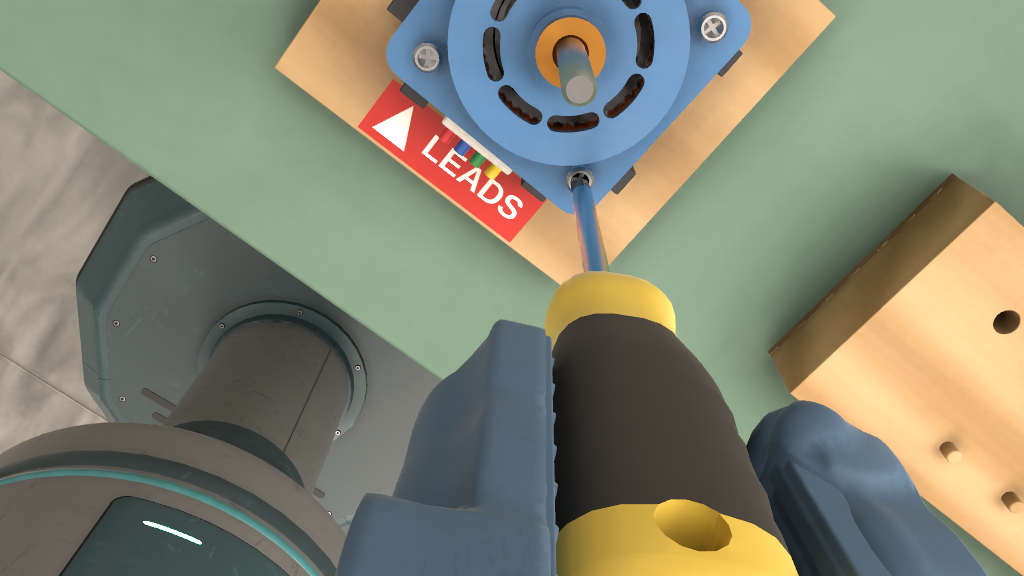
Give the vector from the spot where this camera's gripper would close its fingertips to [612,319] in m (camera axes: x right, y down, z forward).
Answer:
(0.014, -0.016, 0.011)

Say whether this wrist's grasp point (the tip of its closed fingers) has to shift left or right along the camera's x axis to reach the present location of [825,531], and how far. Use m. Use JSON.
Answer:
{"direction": "right", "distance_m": 0.037}

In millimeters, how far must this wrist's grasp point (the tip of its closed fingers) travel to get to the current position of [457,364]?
241

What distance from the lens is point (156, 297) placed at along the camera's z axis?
3.344ft

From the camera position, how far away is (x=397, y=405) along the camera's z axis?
3.497 feet

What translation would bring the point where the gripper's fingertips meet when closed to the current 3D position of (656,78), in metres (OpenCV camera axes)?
(0.038, -0.082, 0.111)

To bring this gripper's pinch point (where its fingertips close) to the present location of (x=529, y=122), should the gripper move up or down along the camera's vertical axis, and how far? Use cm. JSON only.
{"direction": "up", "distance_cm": 7.0}

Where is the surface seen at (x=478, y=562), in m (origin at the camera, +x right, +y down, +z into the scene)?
(-0.003, 0.026, 0.085)

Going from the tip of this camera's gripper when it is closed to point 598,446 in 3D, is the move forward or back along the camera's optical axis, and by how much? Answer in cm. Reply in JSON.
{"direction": "back", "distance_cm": 3.2}

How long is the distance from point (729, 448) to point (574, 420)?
0.02 meters

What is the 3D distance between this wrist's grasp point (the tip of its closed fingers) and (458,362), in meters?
0.24

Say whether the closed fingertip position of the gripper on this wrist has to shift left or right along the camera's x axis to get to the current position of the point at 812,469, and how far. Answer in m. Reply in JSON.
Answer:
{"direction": "right", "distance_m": 0.039}

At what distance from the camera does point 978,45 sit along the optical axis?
33.2 cm

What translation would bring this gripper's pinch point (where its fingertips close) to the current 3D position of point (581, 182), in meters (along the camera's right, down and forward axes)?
(0.018, -0.053, 0.124)

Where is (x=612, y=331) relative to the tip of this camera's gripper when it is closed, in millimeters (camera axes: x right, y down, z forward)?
(14, -14, 3)

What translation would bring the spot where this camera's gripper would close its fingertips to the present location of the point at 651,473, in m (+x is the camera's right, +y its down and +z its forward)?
(0.014, 0.002, -0.037)

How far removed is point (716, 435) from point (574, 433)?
0.02 meters

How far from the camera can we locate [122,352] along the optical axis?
104.7 cm

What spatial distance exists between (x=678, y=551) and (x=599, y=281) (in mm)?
83

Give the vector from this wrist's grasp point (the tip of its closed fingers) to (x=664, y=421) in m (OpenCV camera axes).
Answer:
(0.018, -0.003, -0.025)
